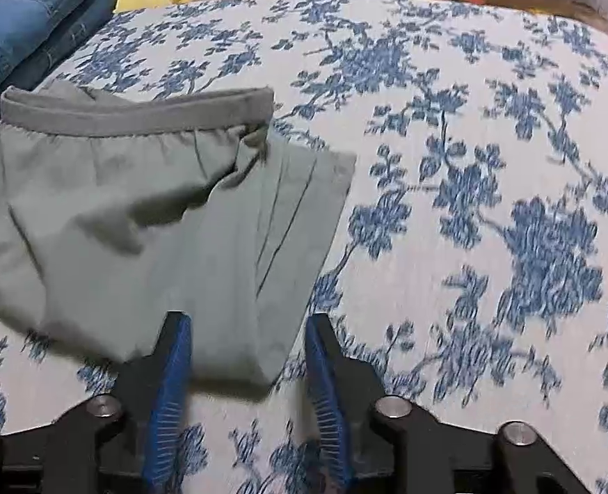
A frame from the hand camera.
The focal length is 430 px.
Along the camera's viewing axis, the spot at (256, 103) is 192mm out.
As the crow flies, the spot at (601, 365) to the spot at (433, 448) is 106mm.
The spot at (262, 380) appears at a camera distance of 136mm.
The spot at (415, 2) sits 331mm from the camera.
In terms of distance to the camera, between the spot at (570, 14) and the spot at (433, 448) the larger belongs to the spot at (570, 14).
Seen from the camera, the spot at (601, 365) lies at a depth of 128mm.
